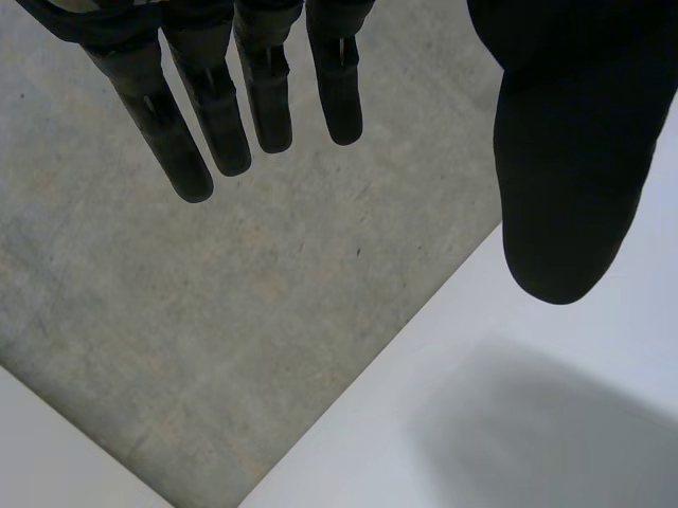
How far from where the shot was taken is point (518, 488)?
0.193 m

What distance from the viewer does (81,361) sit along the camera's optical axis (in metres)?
0.467

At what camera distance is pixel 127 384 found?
0.473 m

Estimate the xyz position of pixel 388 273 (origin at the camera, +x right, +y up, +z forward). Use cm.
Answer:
(5.6, -1.9, 48.8)

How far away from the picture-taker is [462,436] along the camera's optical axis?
0.255m

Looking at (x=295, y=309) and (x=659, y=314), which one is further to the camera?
(x=295, y=309)

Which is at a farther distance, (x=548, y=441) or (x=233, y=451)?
(x=233, y=451)

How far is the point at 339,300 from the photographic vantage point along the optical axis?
485 mm

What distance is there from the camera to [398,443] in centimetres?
30.6

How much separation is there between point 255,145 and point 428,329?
0.276 meters

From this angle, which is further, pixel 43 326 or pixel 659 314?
pixel 43 326

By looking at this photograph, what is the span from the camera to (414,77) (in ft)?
1.568

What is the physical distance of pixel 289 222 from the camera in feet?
1.562

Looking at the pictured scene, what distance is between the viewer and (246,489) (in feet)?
1.603

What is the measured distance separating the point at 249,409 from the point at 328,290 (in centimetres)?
16.7

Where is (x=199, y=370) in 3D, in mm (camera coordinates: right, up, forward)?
(-162, -131, 478)

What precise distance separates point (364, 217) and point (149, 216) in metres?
0.242

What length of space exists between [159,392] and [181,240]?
0.177 metres

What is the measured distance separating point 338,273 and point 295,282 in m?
0.051

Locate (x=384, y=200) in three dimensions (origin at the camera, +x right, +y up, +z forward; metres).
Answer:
(0.051, 0.066, 0.483)

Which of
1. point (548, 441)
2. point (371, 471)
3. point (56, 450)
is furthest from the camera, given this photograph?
point (56, 450)

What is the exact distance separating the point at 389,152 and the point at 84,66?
34.9cm

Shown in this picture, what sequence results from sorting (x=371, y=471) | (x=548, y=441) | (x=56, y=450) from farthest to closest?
(x=56, y=450) → (x=371, y=471) → (x=548, y=441)
